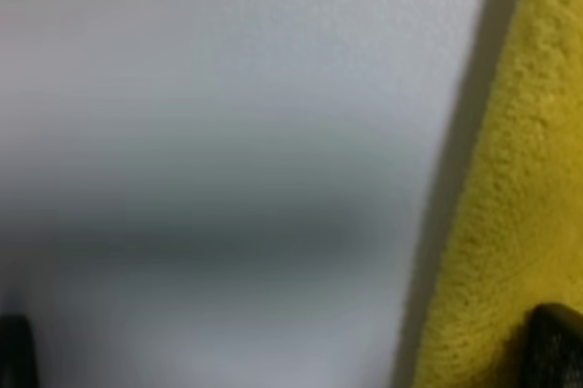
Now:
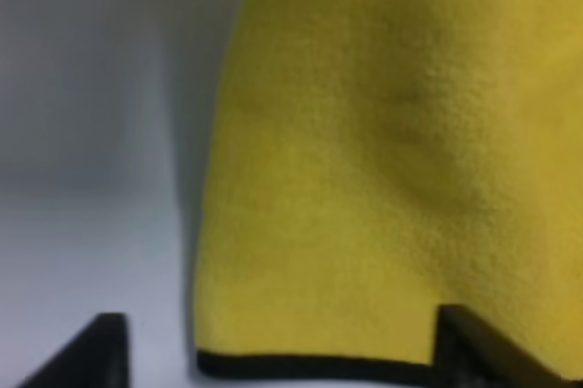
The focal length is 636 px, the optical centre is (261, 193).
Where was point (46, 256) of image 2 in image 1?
out of view
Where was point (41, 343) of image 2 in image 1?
out of view
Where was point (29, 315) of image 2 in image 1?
out of view
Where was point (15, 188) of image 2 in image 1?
out of view
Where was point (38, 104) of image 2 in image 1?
out of view
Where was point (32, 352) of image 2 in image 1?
out of view
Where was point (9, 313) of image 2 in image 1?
out of view
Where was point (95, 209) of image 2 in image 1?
out of view
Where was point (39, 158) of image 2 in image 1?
out of view
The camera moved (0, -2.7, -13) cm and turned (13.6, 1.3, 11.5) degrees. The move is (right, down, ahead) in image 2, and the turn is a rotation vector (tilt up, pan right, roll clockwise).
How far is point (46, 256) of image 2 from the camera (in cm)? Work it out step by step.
Match in image 1: out of view, so can't triangulate
Depth by eye ≈ 21.8 cm
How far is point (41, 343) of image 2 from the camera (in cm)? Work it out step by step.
Match in image 1: out of view, so can't triangulate
Depth by eye ≈ 22.2 cm
